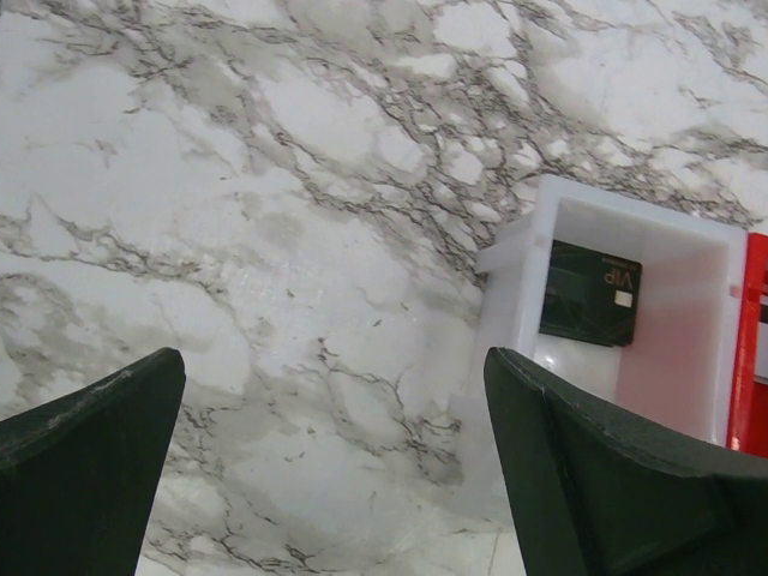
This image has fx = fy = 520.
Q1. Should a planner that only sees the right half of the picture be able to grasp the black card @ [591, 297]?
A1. yes

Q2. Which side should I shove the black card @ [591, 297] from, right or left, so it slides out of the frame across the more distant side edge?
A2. right

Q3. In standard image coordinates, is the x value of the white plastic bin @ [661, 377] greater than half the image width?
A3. yes

